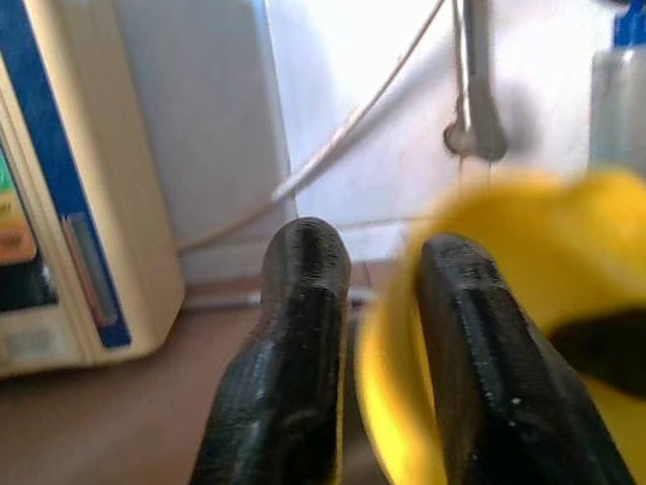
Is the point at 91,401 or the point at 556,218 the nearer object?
the point at 556,218

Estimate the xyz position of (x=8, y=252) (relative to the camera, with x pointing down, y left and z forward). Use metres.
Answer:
(0.005, 0.183, 0.292)

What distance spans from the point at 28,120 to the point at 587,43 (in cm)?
45.7

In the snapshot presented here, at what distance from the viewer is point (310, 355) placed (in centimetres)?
6.4

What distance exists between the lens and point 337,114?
44.4cm

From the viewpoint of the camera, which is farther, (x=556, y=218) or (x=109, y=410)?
(x=109, y=410)

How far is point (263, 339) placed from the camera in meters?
0.067

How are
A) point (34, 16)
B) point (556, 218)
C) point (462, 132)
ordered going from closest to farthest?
point (556, 218) → point (34, 16) → point (462, 132)

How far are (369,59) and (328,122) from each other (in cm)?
6.7

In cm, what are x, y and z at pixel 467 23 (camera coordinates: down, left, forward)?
(-18.6, -12.3, 39.9)

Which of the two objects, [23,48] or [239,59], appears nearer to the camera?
[23,48]

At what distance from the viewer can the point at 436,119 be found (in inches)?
17.61

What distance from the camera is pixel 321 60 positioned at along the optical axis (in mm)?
431

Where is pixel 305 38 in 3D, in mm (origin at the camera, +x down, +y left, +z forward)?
(-180, 15, 426)

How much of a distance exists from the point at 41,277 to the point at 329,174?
0.253 meters

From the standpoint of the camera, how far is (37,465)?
0.273 m

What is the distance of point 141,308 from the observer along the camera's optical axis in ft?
1.050

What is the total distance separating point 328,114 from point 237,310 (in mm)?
194

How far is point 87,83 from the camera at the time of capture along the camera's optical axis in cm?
28.3

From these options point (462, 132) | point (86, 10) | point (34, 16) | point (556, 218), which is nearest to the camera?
point (556, 218)

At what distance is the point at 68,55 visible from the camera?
0.880 ft

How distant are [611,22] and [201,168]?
40.6cm

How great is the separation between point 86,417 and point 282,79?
0.305 m
